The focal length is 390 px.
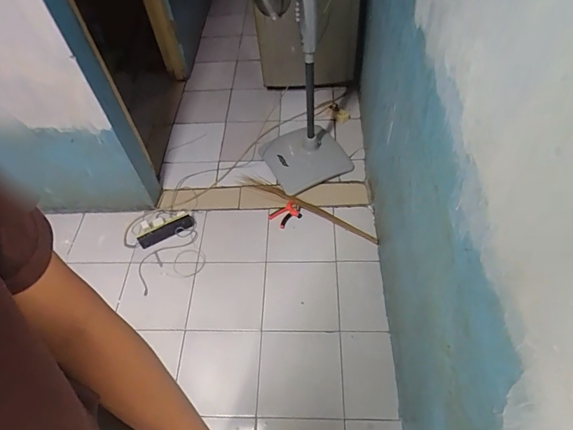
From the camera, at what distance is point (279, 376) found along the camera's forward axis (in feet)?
4.57

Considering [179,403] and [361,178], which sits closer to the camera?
[179,403]

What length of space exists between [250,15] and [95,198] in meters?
1.36

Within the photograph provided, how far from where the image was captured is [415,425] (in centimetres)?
124.6

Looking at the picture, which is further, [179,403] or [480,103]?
[480,103]

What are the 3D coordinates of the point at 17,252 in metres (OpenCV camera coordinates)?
(-0.192, 0.027, 0.279)

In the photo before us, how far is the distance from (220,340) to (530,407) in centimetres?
111.4

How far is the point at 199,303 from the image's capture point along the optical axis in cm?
155.0

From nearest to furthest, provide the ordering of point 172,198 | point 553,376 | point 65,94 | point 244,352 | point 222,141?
point 553,376
point 65,94
point 244,352
point 172,198
point 222,141

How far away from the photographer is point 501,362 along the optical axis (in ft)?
2.06

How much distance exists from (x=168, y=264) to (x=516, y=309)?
136.0 centimetres

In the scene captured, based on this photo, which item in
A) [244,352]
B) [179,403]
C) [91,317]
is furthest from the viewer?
[244,352]

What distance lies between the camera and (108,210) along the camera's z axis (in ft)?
5.64

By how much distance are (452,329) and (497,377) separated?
0.645 ft

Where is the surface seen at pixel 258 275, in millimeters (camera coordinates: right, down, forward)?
(-113, 248, 1597)

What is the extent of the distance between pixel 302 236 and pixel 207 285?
0.45 m

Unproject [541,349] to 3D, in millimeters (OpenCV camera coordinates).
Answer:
(327, 172, 502)

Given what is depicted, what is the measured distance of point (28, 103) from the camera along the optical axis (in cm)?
126.7

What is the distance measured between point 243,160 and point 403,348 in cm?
111.8

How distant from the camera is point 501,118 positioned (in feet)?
2.08

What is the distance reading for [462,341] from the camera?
0.80 metres

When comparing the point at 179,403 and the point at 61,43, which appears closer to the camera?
the point at 179,403

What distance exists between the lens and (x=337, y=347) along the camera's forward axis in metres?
1.43
